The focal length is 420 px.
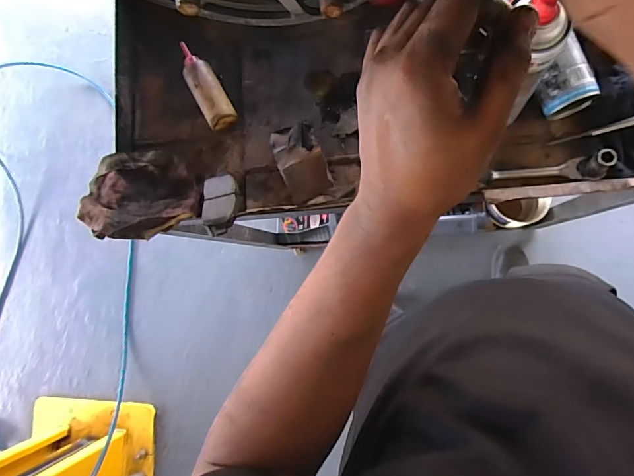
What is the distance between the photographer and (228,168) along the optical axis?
0.658 m

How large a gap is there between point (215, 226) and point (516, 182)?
1.356 ft

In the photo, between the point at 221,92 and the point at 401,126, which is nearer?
the point at 401,126

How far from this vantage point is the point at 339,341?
0.895ft

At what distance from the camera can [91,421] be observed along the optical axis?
1.561 meters

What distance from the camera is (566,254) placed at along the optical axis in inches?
48.61

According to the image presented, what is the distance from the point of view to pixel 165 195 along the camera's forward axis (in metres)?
0.649

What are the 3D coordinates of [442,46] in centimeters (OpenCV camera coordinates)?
(5.9, -9.0, 19.1)

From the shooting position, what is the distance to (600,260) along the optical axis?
1210mm

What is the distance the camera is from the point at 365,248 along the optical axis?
0.253 m

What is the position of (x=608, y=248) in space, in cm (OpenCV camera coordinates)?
(86.8, 3.1, 118.8)

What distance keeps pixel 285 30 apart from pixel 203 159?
0.234 metres

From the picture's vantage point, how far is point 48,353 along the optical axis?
157.4 cm

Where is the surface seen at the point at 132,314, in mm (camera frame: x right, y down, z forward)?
(-642, 266, 1529)

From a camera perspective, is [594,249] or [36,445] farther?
[36,445]

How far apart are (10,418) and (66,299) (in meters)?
0.456

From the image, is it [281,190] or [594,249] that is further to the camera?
[594,249]

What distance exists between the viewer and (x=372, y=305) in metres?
0.264

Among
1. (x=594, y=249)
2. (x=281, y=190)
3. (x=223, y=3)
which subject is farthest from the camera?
(x=594, y=249)

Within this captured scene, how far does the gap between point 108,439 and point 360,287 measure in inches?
57.27

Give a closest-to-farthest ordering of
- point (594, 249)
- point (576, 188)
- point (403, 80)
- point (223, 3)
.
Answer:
point (403, 80), point (223, 3), point (576, 188), point (594, 249)

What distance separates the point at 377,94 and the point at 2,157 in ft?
5.607

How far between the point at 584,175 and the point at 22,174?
171.5 cm
